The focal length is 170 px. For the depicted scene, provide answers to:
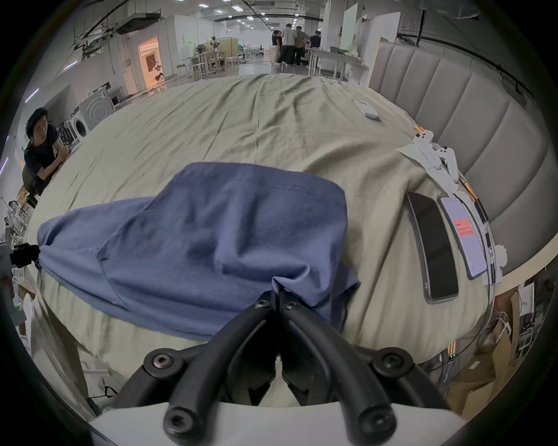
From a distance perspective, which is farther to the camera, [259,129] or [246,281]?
[259,129]

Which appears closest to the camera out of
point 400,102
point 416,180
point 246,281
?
point 246,281

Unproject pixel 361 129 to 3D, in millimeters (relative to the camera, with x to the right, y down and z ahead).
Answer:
(184, -211, 301)

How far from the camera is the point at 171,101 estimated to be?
41.8 cm

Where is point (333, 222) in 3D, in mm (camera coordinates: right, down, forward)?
(44, 0, 128)

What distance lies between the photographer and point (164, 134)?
0.27 metres

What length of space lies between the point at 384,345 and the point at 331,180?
0.20m

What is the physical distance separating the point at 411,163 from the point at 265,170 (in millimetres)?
310

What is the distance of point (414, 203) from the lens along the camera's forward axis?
19.0 cm

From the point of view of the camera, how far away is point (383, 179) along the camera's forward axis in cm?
21.5

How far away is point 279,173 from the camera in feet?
0.47

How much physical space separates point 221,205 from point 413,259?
0.22 meters

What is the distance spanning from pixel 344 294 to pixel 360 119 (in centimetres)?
41.5

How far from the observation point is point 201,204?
140 millimetres

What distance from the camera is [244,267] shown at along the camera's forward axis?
115mm

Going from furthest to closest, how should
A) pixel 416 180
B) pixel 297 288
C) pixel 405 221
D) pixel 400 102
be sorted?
pixel 400 102
pixel 416 180
pixel 405 221
pixel 297 288

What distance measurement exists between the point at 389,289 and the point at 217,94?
25.31 inches

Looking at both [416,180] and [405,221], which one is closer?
[405,221]

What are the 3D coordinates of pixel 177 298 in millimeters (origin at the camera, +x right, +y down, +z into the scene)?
(-85, 62, 111)

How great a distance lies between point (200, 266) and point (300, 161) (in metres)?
0.18

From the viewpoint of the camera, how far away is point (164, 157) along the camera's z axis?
225 millimetres

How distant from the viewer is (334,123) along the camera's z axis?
0.30 metres

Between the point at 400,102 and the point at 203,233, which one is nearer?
the point at 203,233
